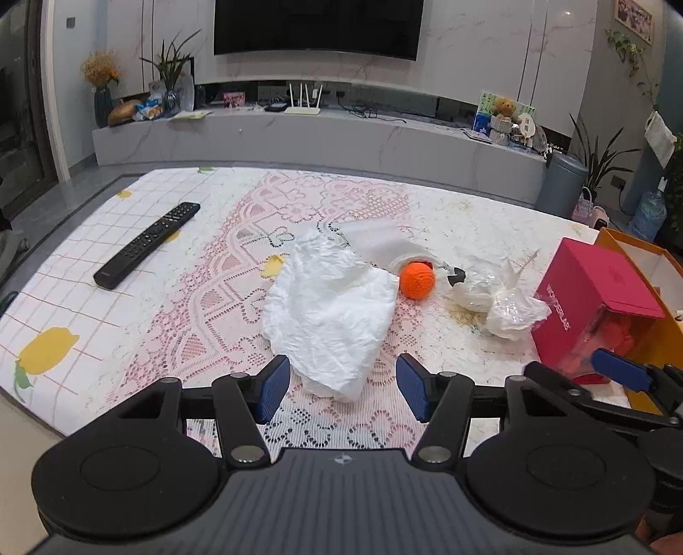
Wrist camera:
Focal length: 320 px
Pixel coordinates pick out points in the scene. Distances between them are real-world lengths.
measured distance pixel column 202, row 85 to pixel column 475, row 227:
204 cm
straight-line distance pixel column 459, row 396 to pixel column 535, row 150:
209 cm
pixel column 475, row 227 vs pixel column 459, row 396 nearer camera:
Pixel column 459, row 396
